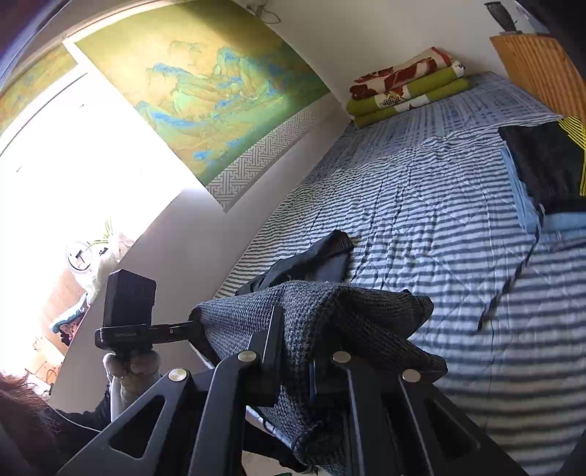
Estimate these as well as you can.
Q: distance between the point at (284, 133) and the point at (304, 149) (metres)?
0.183 metres
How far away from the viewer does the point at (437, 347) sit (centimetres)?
24.9 centimetres
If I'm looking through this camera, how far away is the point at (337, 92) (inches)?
66.8 inches
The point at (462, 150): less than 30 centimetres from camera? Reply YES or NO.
NO
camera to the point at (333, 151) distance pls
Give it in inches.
55.7 inches
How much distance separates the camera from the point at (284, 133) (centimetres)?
126.3 centimetres
